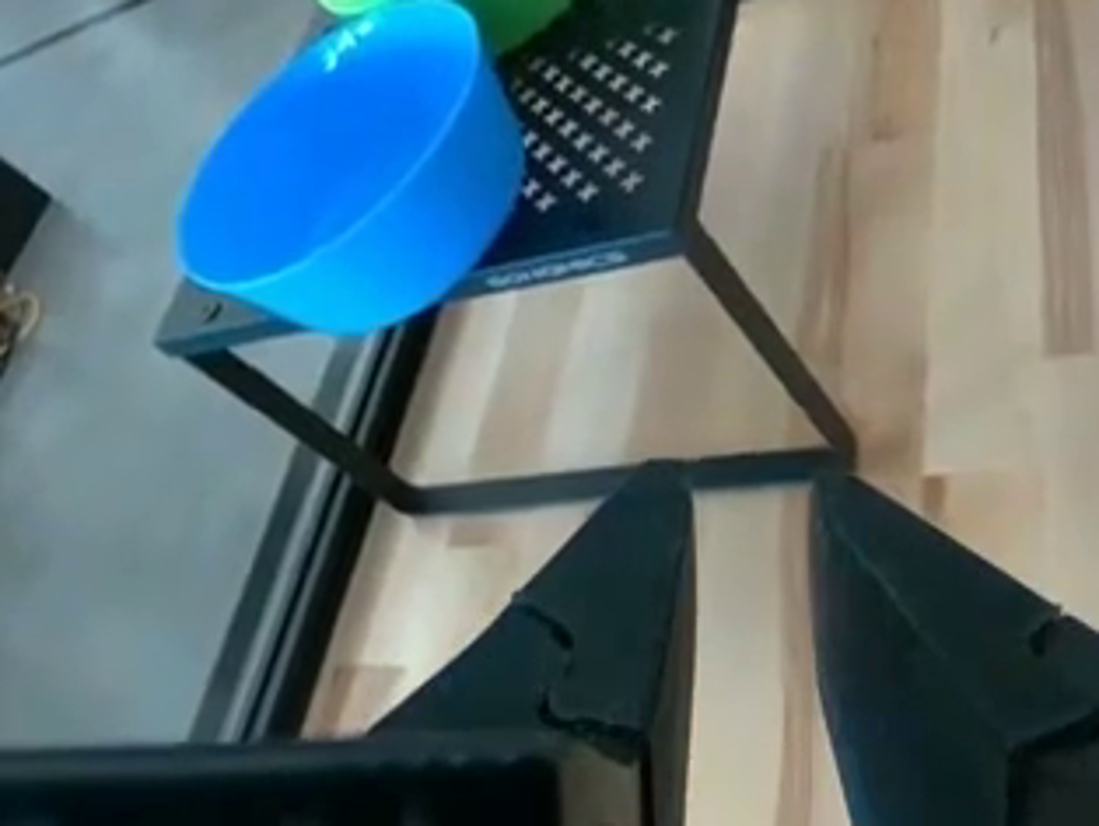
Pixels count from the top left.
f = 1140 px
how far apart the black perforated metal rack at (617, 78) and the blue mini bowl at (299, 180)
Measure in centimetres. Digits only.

12.1

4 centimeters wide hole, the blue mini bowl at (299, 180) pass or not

No.

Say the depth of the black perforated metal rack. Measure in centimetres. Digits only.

37.6

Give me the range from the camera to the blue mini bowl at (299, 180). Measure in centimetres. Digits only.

40.2

